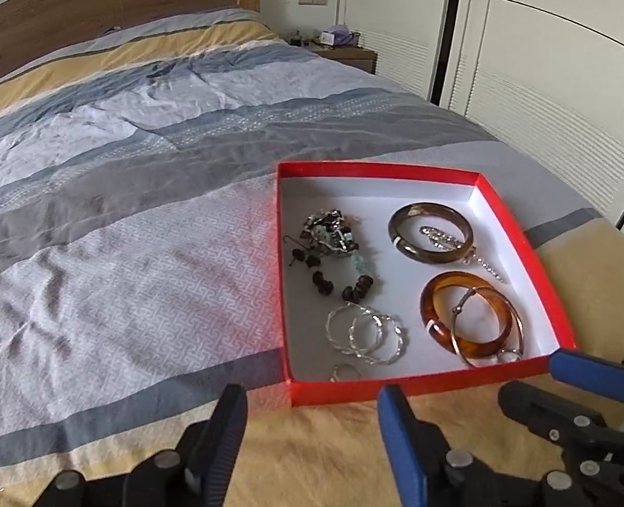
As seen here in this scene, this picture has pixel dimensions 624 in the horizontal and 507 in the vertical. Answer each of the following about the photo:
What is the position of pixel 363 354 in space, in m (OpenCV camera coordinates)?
(0.034, 0.065, 0.221)

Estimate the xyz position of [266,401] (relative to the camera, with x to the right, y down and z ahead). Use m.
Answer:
(-0.027, 0.086, 0.190)

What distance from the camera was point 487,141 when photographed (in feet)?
1.649

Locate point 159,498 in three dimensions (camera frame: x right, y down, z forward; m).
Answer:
(-0.032, 0.050, 0.055)

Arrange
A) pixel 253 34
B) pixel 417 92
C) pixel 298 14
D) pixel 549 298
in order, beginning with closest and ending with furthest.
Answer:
pixel 549 298 < pixel 253 34 < pixel 417 92 < pixel 298 14

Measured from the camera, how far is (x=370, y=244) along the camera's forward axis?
29.2cm

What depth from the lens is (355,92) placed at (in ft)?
2.062

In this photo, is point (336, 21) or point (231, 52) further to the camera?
point (336, 21)

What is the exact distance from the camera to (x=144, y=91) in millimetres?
665

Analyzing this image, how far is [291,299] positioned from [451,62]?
55.96 inches

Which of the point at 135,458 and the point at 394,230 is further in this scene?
the point at 394,230

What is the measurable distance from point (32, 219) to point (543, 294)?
20.63 inches

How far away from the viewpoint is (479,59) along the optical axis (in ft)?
3.594

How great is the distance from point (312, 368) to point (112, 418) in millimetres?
131

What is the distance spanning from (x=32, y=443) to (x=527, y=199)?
53.8cm

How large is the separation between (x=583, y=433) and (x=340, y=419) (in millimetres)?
135

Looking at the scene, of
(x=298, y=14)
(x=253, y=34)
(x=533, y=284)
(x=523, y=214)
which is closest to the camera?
(x=533, y=284)

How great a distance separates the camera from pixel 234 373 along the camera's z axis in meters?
0.202

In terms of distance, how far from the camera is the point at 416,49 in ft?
4.415

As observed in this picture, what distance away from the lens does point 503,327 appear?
0.760 ft

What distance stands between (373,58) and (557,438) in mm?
1854

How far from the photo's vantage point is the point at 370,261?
0.279 meters

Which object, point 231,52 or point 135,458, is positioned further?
point 231,52
